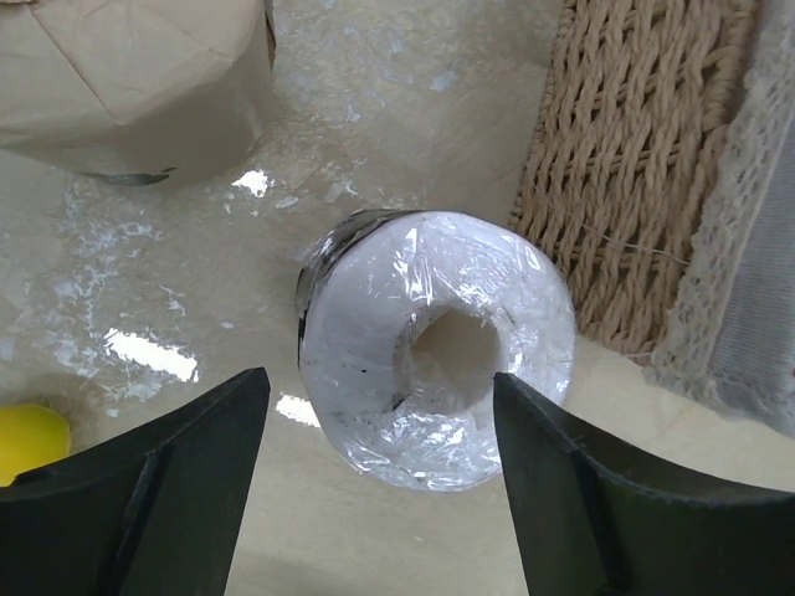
required lateral move for the smooth yellow fruit at (34, 433) = left
gripper advance to level with the smooth yellow fruit at (34, 433) = 1.4 centimeters
